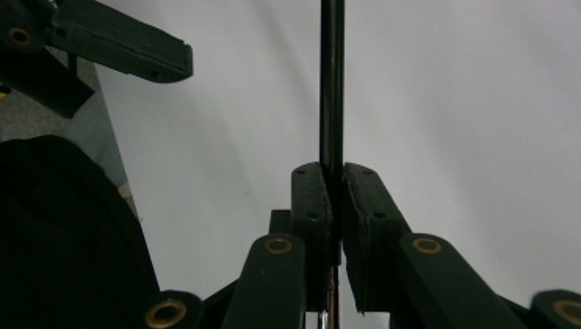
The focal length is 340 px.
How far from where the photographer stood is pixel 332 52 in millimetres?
84

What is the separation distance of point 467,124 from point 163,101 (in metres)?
0.190

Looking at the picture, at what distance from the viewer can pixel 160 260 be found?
0.209 m

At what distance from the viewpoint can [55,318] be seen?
224mm

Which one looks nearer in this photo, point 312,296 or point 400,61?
point 312,296

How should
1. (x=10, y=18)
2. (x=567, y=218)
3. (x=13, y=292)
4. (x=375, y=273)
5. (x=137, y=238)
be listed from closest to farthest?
(x=375, y=273)
(x=10, y=18)
(x=567, y=218)
(x=13, y=292)
(x=137, y=238)

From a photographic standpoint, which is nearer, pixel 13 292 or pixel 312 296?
pixel 312 296

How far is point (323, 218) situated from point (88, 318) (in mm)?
233

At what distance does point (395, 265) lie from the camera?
71 millimetres

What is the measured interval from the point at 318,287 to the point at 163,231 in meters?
0.160

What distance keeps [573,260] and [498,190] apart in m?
0.046

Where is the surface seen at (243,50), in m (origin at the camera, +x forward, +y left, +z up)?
(0.226, 0.031, 0.075)

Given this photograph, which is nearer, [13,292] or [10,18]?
[10,18]

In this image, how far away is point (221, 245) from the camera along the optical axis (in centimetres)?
20.2

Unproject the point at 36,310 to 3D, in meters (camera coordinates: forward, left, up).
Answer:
(0.222, 0.163, -0.095)

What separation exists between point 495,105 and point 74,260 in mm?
293

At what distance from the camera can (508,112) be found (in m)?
0.179

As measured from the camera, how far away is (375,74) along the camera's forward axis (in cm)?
20.1

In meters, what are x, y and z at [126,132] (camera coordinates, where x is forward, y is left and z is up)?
(0.235, 0.112, 0.022)

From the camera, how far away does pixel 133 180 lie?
22.5cm

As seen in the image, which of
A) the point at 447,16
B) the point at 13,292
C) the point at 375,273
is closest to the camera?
the point at 375,273

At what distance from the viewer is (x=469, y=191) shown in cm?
17.6

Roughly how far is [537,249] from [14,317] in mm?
304
